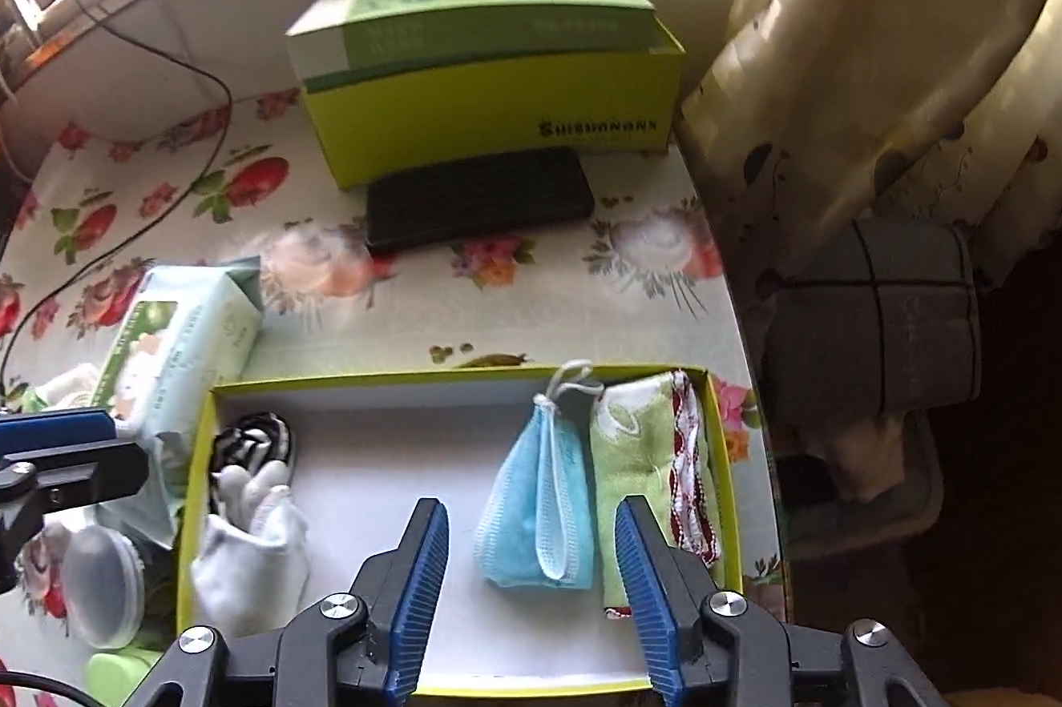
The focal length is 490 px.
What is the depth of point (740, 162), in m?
0.34
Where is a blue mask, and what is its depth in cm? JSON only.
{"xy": [535, 534], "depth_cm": 21.7}
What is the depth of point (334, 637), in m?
0.07
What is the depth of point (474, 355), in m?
0.29
